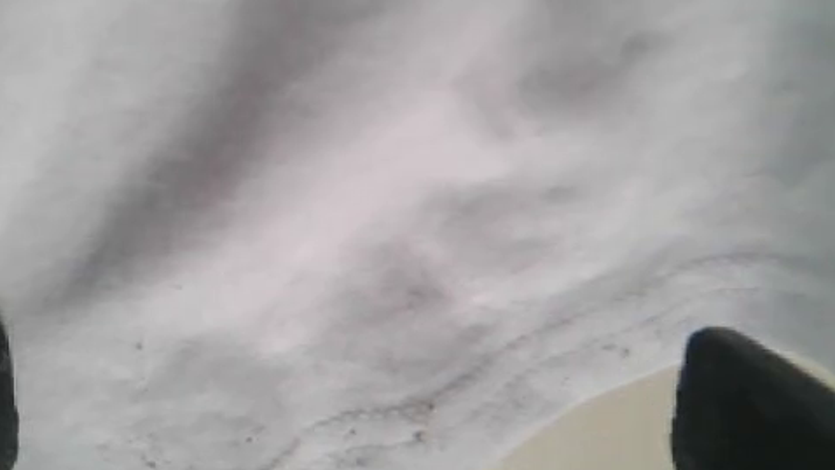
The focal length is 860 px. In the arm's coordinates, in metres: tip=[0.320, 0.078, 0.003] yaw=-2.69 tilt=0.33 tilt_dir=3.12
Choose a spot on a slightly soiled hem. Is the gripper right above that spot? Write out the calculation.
Slightly soiled hem: pixel (364, 434)
Where the gripper would land: (316, 307)
Gap right in the picture ≈ 0.008 m
Gap up in the picture ≈ -0.029 m
Picture right, in the arm's axes = (cos(yaw), sin(yaw)) = (cos(-2.69), sin(-2.69)) = (-0.900, -0.436)
Picture up, in the arm's axes = (-sin(yaw), cos(yaw)) = (0.436, -0.900)
Move = gap right · picture right + gap up · picture up = 0.008 · (-0.900, -0.436) + (-0.029) · (0.436, -0.900) = (-0.020, 0.023) m
Target = tip + move = (0.320, 0.078) + (-0.020, 0.023) = (0.300, 0.101) m
Length of the move = √((-0.020)² + 0.023²) = 0.030 m
Lined up (within 0.02 m)? 0.030 ≥ 0.02, so no
